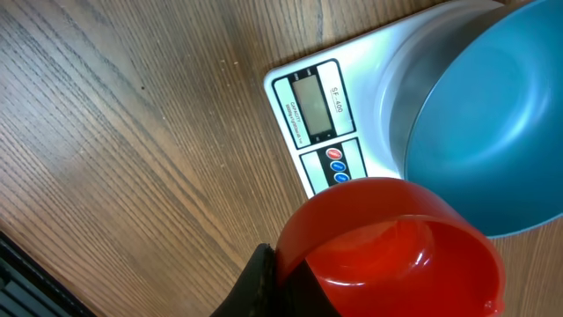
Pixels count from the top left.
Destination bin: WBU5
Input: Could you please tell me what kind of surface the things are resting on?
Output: A brown wood-grain surface
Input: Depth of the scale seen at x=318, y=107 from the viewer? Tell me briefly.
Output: Close to 24.3cm.
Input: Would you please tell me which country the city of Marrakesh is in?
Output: Morocco
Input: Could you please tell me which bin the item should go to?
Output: Bin WBU5
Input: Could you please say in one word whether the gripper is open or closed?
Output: Closed
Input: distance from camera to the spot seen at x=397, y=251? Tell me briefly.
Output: Somewhere near 10.5cm.
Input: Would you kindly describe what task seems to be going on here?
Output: A red cup-like container is being held next to a blue bowl on a kitchen scale, perhaps to pour or weigh something.
